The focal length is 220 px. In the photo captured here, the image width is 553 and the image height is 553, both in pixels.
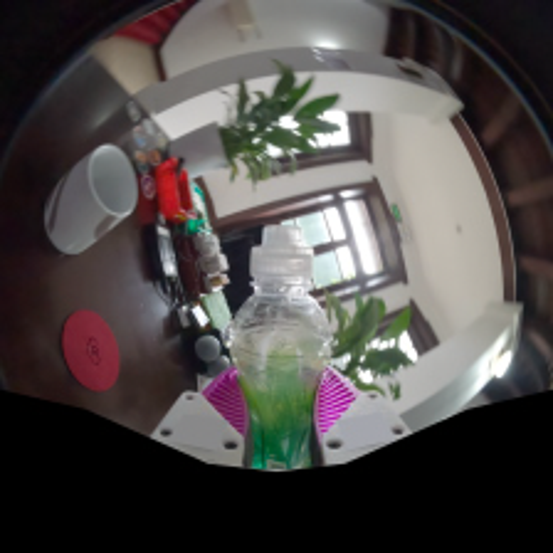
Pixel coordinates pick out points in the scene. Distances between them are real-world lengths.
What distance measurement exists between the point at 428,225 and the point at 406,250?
0.676 m

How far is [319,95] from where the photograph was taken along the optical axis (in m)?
1.032

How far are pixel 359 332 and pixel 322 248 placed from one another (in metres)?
3.125

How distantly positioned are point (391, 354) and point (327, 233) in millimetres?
3239

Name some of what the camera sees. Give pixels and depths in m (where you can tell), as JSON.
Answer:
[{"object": "white cup", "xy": [92, 193]}, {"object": "red round coaster", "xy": [95, 349]}, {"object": "clear plastic bottle", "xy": [282, 346]}, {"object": "table", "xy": [137, 292], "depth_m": 0.274}, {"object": "window", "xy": [371, 235]}]

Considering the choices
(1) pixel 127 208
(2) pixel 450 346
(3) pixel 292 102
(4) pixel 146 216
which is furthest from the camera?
(2) pixel 450 346

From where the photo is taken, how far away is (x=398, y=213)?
124.88 inches

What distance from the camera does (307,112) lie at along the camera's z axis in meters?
0.497

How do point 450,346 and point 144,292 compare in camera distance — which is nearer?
point 144,292

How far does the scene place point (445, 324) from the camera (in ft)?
8.609

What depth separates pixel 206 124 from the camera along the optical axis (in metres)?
0.477

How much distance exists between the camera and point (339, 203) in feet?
11.387

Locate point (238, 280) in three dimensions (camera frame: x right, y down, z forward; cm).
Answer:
(-18.4, 2.3, 99.3)

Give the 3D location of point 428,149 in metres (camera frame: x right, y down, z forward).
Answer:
(1.951, -1.634, 1.876)

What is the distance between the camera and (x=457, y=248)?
204.7 cm

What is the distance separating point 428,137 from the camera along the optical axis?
1739mm

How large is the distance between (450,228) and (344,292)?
1.988 metres

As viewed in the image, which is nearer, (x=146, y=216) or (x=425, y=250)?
(x=146, y=216)
